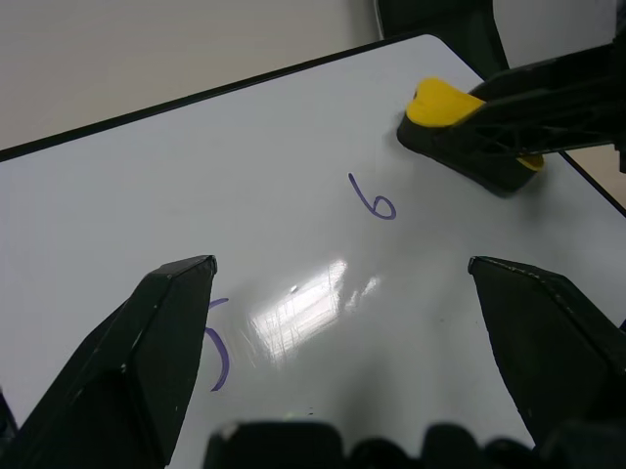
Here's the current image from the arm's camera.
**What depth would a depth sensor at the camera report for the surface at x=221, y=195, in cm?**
14.5 cm

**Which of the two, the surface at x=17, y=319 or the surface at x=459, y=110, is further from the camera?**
the surface at x=459, y=110

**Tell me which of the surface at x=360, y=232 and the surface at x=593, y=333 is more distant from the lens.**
the surface at x=360, y=232

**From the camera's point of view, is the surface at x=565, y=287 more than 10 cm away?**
no

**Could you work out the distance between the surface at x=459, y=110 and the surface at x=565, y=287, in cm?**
11.6 cm

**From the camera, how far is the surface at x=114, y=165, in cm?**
13.7 cm

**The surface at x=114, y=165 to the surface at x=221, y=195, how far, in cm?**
3.9 cm

